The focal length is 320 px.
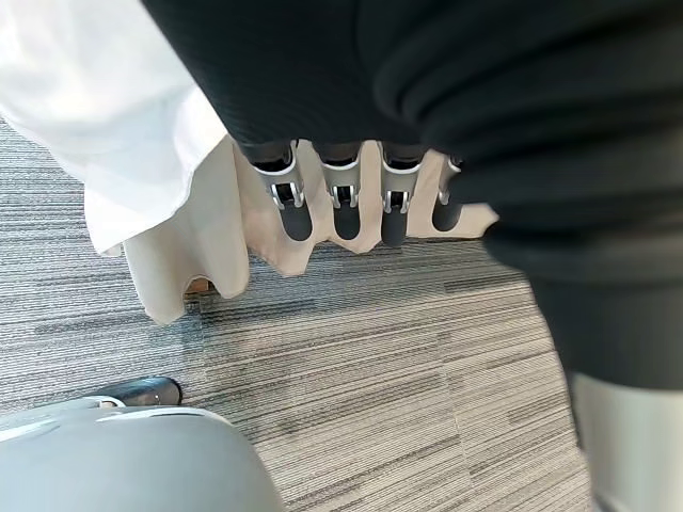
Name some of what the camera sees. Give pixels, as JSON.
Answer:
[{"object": "beige bed skirt", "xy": [188, 267]}]

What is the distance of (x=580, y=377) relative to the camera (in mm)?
62

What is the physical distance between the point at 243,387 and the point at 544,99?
69.2 cm

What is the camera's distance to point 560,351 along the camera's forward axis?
0.215ft

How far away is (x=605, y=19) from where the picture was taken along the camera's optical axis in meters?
0.04

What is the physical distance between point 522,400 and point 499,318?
0.23 m

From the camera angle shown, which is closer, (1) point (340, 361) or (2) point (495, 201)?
(2) point (495, 201)

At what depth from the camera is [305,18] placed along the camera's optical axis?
0.06 meters

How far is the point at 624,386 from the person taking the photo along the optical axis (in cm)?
5.5

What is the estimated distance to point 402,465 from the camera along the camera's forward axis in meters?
0.73

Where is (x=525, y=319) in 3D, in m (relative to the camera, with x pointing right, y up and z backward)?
(0.524, -0.160, -0.967)

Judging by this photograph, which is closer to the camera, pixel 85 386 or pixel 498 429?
pixel 85 386

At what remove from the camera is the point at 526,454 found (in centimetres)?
87.1

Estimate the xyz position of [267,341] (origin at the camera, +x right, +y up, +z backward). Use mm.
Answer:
(-173, -158, -670)

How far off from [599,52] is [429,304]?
0.83 meters

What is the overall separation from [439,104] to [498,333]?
970mm

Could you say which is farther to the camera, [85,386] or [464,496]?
[464,496]

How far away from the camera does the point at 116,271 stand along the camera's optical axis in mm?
611
